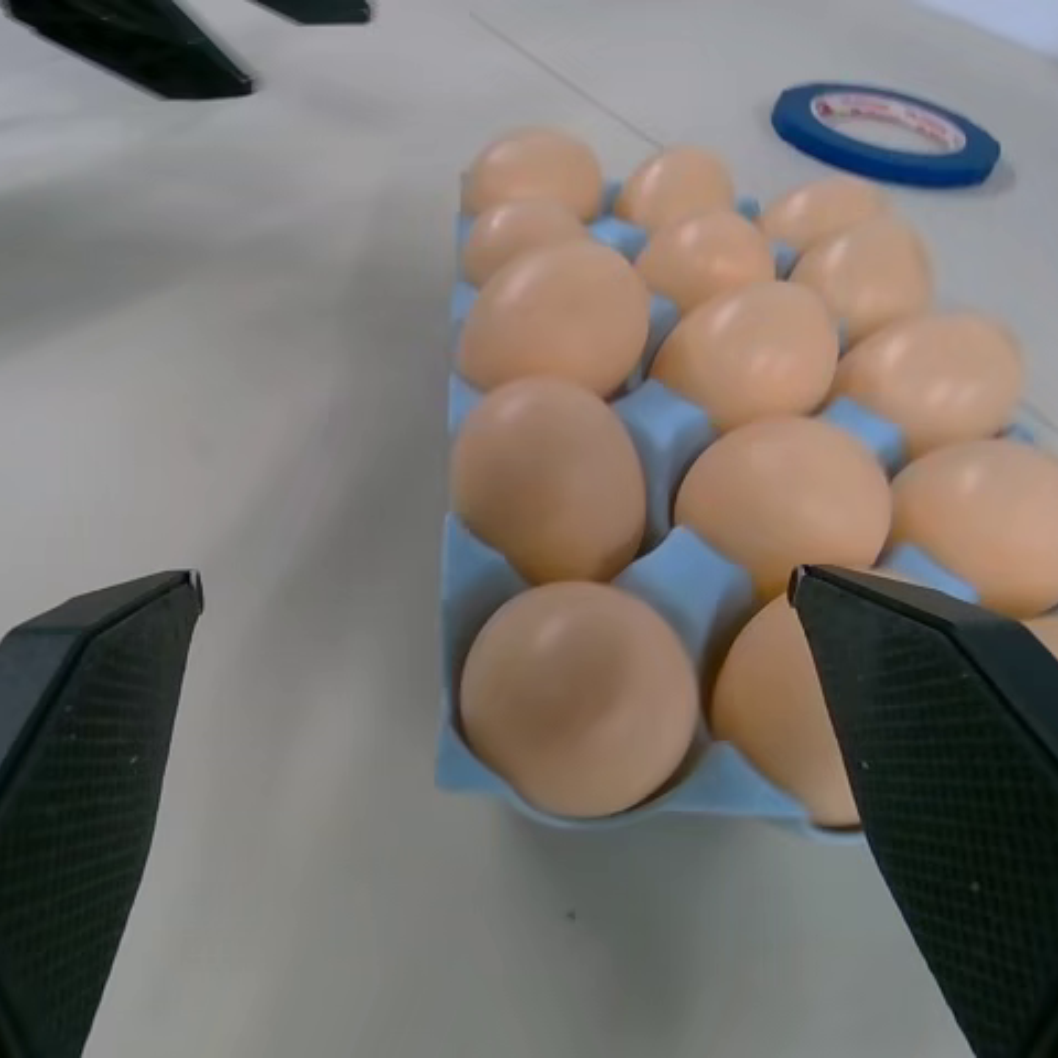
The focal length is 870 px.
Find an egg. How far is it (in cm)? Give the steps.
Location: (580, 688)
Edges: (491, 618), (671, 777)
Apparent size = √((671 − 491)² + (777 − 618)²) = 240 px
True size ≈ 4.0 cm
Depth = focal length × true size ÷ apparent size = 870 × 4.0 ÷ 240 = 14.5 cm
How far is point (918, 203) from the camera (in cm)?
41.3
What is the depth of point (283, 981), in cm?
13.9
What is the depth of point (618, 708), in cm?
14.1
